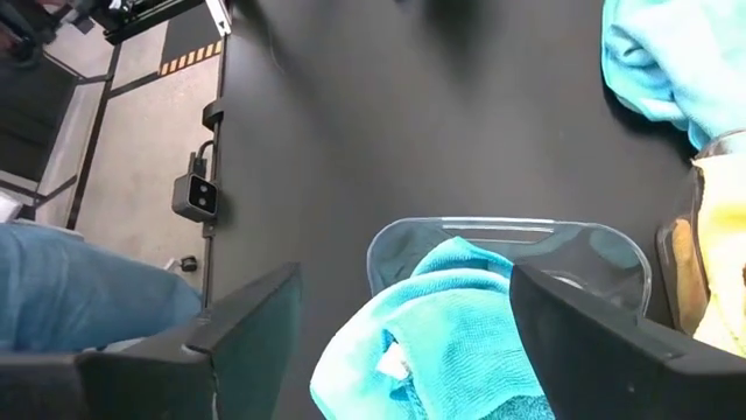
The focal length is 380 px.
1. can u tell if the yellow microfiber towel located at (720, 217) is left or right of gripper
right
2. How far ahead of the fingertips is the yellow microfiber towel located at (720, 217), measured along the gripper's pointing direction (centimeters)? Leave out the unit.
9.7
